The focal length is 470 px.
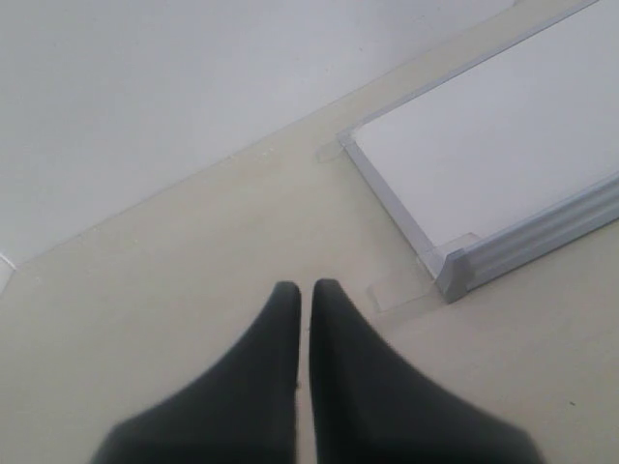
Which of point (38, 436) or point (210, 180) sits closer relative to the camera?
point (38, 436)

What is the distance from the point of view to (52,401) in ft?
1.447

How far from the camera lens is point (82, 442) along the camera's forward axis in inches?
15.18

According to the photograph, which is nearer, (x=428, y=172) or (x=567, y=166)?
(x=567, y=166)

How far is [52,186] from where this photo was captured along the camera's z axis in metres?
0.682

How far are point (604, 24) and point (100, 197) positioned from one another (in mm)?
660

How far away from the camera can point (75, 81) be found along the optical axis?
2.011ft

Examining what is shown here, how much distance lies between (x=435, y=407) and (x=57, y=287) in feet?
2.143

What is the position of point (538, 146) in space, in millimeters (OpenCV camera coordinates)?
(186, -52, 388)

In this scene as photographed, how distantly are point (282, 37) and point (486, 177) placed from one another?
1.148 ft

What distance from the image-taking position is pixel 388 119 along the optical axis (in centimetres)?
54.2

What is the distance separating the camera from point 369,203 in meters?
0.455

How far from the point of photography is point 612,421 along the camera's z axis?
9.32 inches

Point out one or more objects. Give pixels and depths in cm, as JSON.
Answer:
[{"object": "board", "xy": [503, 164], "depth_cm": 39.2}]

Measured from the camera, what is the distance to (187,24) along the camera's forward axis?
1.944ft

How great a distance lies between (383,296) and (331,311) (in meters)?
0.275

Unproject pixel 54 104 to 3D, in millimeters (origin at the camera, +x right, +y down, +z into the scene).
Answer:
(-329, -137, 625)

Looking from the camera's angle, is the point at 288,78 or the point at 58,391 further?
the point at 288,78
